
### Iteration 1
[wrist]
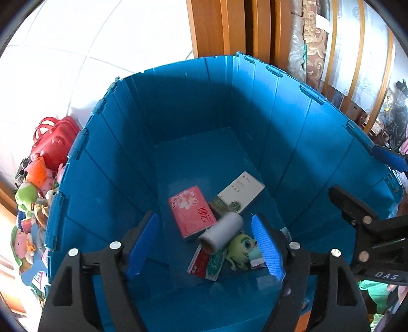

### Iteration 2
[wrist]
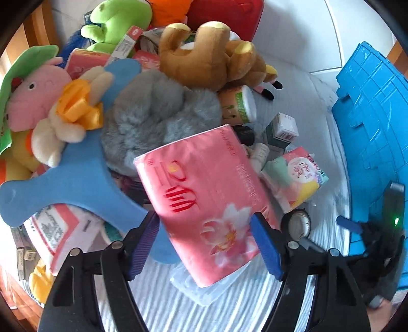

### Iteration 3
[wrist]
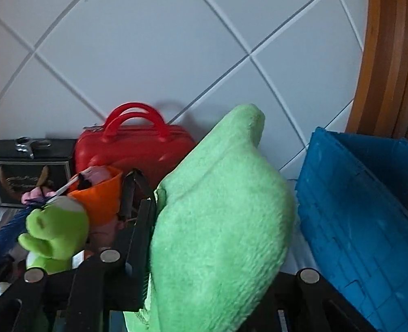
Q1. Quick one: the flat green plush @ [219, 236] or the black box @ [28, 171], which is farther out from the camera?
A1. It's the black box.

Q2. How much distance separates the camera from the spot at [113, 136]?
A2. 53.1 centimeters from the camera.

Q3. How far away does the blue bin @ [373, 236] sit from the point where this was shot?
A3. The blue bin @ [373, 236] sits about 36.7 centimeters away.

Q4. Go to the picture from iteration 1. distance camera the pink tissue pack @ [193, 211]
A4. About 39.0 centimeters from the camera.

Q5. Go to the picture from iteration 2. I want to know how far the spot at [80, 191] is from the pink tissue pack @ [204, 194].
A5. About 11.9 centimeters.

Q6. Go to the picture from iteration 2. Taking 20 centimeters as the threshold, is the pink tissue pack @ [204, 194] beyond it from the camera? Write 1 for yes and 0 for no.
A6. 0

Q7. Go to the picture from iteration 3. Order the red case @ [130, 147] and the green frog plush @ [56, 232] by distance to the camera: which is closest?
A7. The green frog plush sits closer.

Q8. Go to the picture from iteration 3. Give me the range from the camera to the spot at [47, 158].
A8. It's about 51.8 centimeters away.

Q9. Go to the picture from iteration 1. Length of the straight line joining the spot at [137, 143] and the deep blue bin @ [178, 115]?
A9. 18.9 centimeters

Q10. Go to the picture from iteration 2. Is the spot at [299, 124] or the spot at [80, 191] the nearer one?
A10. The spot at [80, 191] is the nearer one.

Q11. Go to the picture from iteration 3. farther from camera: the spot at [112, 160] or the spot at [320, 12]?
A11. The spot at [320, 12] is the farther one.

